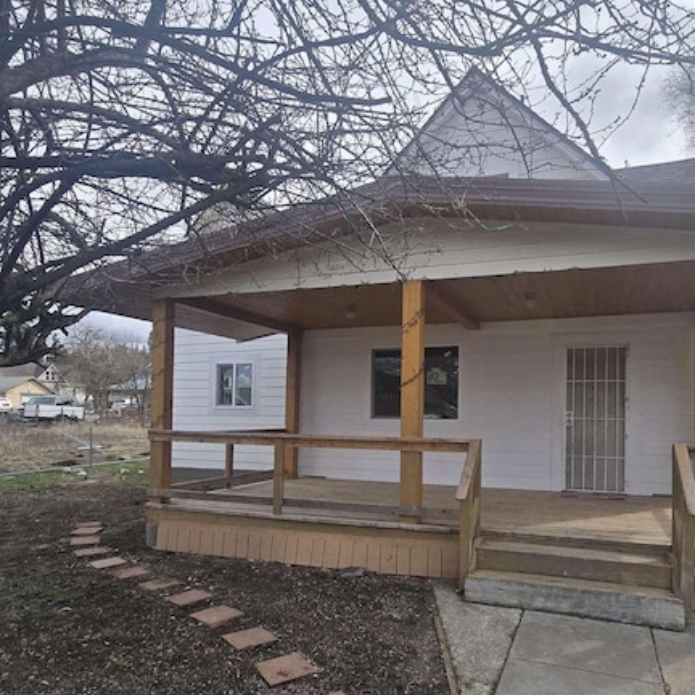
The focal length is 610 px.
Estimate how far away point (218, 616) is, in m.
4.32
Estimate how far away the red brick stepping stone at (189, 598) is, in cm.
471.5
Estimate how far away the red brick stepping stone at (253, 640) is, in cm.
391.0
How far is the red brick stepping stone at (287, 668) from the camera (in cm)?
348.0
